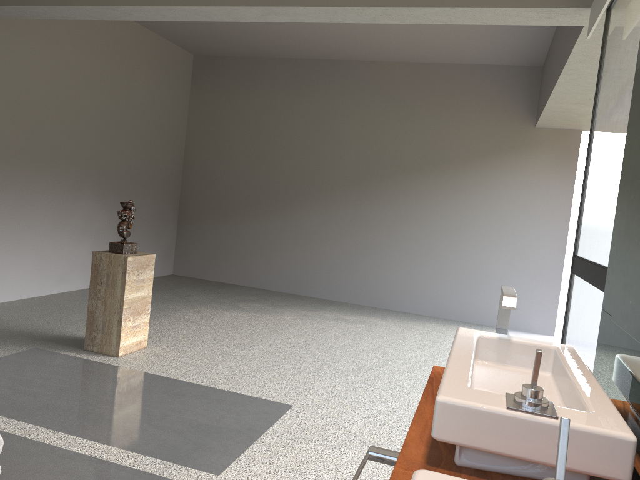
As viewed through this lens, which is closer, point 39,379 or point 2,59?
point 39,379

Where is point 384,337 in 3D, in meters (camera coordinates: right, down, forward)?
(0.61, 0.98, 5.26)

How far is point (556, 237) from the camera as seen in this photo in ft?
20.4

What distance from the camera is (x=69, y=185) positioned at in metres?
5.60

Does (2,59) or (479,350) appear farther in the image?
(2,59)

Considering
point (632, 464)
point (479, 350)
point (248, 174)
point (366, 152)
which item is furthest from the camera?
point (248, 174)

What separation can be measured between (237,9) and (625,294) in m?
2.82

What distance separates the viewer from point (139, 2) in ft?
11.5

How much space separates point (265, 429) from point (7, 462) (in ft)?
3.87

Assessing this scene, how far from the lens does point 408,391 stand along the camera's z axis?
3.75 m

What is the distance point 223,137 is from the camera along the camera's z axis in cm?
739

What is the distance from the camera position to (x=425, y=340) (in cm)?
534

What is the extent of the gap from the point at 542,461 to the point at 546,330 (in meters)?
5.72

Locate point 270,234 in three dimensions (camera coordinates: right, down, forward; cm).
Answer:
(-65, -1, 722)

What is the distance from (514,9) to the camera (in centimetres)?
289

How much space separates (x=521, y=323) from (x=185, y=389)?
170 inches

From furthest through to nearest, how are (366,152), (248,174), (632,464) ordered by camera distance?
(248,174) > (366,152) > (632,464)

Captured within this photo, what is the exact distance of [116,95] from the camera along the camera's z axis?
610 cm

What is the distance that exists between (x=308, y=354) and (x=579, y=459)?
3501 mm

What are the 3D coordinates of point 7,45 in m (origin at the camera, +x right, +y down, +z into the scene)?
(-2.66, -1.61, 4.71)

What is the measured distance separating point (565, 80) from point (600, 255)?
1466mm

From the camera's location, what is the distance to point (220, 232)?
24.4 ft

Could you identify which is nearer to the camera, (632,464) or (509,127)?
(632,464)
